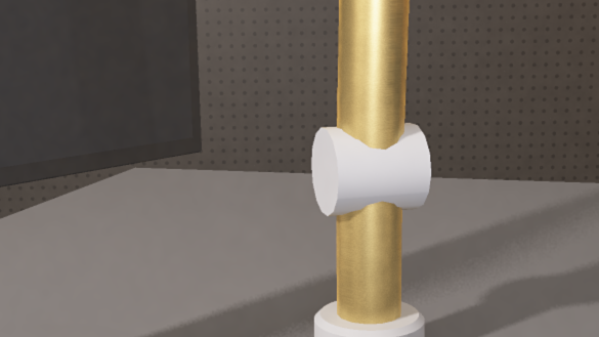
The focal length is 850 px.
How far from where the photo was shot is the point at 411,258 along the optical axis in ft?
2.714

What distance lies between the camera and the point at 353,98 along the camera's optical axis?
52.7 centimetres

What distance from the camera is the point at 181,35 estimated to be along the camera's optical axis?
0.604m

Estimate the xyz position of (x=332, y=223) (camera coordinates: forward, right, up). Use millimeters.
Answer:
(974, 38, -64)

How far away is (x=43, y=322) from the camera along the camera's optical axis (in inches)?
26.22

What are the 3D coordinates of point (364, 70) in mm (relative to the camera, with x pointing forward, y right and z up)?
(520, 39, 60)

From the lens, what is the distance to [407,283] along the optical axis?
0.750 m

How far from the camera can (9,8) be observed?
49.9 centimetres

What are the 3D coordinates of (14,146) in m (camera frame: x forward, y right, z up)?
(0.510, -0.171, 0.013)

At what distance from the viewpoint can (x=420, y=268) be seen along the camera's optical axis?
793 mm

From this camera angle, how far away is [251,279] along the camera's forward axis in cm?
76.9

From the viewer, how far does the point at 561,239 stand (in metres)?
0.891
